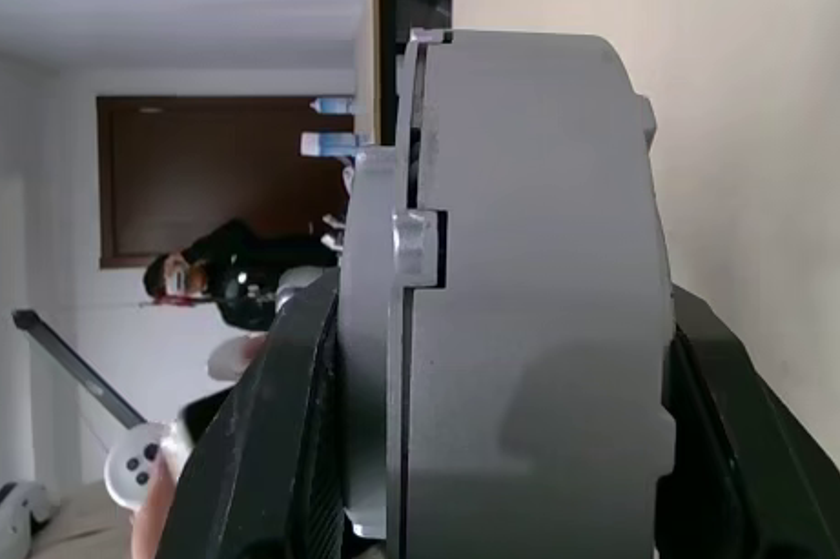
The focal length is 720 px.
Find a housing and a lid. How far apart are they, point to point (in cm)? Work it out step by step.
Housing: pixel (538, 206), depth ≈ 7.1 cm
Lid: pixel (368, 295), depth ≈ 7.6 cm
Difference in the image plane ≈ 1.9 cm
Depth difference = 7.6 − 7.1 = 0.5 cm
Straight-line distance = √(difference in the image plane² + depth difference²) = √(1.9² + 0.5²) = 2.0 cm
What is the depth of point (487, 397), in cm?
6.5
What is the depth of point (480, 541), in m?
0.07
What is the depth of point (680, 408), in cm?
7.3
